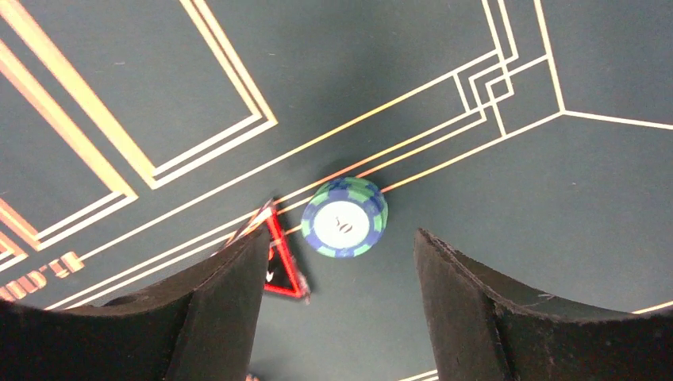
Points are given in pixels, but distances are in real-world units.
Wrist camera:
Question: What is the distance between pixel 46,21 and pixel 364,49, measured point to point?
Answer: 5.4 in.

Question: camera to pixel 175,236 distance pls
Answer: 7.8 in.

Question: What depth would a depth sensor at the camera report for pixel 603,274?
Answer: 7.9 in.

Question: How far apart, point to point, are pixel 603,274 and pixel 171,35?
Answer: 10.3 in.

Question: What's the range from the camera to pixel 317,165?
Answer: 6.8 in.

Question: I want to know how far pixel 555,163 is from pixel 317,165.
Answer: 4.6 in.

Question: How far back from the lens is pixel 171,35?
Answer: 5.8 in.

Question: Where along the depth axis is pixel 364,49, counting from the camera?
Answer: 5.8 in.

